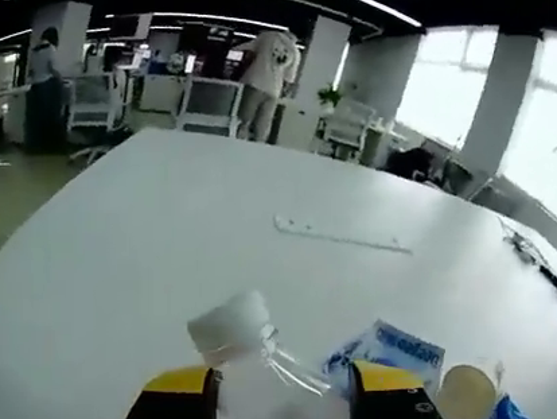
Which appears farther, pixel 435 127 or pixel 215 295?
pixel 435 127

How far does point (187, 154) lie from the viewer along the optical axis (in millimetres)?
759

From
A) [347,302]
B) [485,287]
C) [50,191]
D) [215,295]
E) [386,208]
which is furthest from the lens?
[50,191]

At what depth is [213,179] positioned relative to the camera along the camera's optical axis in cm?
63.6

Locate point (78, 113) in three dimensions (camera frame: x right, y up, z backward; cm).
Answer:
(-179.8, 94.0, -203.1)

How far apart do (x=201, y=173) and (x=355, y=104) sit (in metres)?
2.88

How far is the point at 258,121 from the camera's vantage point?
266.6cm

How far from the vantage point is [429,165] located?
2.37 m

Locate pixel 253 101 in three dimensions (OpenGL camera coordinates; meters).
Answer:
(-0.221, 0.989, -2.476)

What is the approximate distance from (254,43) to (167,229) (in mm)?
2415

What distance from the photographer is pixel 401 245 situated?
56.4 centimetres

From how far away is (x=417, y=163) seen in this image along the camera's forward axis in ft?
8.08

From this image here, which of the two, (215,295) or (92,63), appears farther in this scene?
(92,63)

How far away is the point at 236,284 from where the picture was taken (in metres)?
0.35

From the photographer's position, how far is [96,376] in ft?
0.61

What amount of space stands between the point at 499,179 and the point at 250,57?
2.59 meters

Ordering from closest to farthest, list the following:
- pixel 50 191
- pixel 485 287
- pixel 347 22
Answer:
pixel 485 287, pixel 50 191, pixel 347 22

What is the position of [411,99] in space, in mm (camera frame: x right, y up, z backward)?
(1982, 1722, -3768)

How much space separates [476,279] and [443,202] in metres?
0.55

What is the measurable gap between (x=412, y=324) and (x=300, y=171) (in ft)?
1.85

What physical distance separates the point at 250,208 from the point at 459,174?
2.57 metres

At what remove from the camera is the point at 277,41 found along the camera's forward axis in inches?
88.67

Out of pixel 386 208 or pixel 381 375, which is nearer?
pixel 381 375
